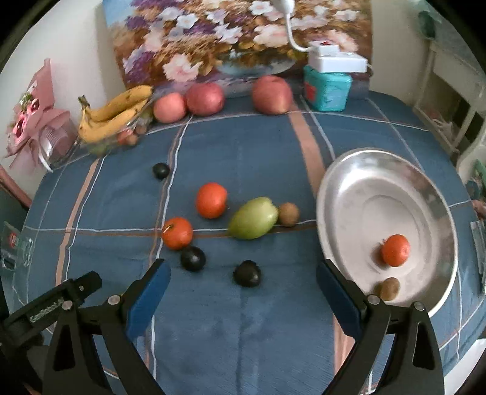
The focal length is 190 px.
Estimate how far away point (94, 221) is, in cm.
24.0
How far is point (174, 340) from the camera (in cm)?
15.2
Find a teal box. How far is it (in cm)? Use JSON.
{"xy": [325, 88], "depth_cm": 26.1}
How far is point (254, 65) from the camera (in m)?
0.304
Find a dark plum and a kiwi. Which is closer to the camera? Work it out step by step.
Dark plum: at (248, 273), depth ≈ 16.9 cm
Kiwi: at (387, 288), depth ≈ 13.4 cm
Depths: 13.4 < 16.9
Closer: kiwi
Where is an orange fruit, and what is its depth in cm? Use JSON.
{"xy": [395, 249], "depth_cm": 14.4}
